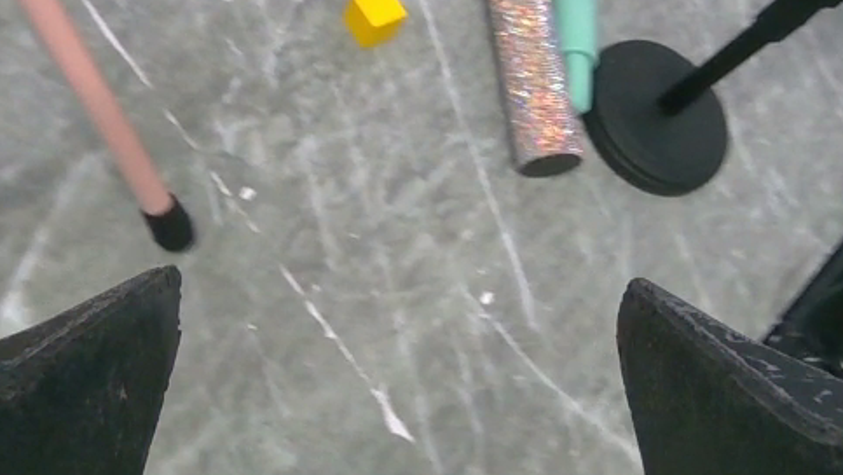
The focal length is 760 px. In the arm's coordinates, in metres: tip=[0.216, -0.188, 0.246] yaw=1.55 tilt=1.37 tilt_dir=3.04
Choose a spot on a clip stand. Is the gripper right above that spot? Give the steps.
Clip stand: pixel (658, 123)
Going straight down, the gripper lands at: (220, 447)
Error right in the image ≈ 0.254 m
Error up in the image ≈ 0.222 m
Image right, in the arm's axes = (cos(yaw), sin(yaw)) = (cos(1.55), sin(1.55)) = (0.021, 1.000)
Image up, in the arm's axes = (-sin(yaw), cos(yaw)) = (-1.000, 0.021)
Move = error right × image right + error up × image up = 0.254 × (0.021, 1.000) + 0.222 × (-1.000, 0.021) = (-0.217, 0.259) m
Goal = tip + move = (0.216, -0.188) + (-0.217, 0.259) = (-0.001, 0.071) m
Length of the move = √((-0.217)² + 0.259²) = 0.338 m
Lined up (within 0.02 m)? 0.338 ≥ 0.02, so no
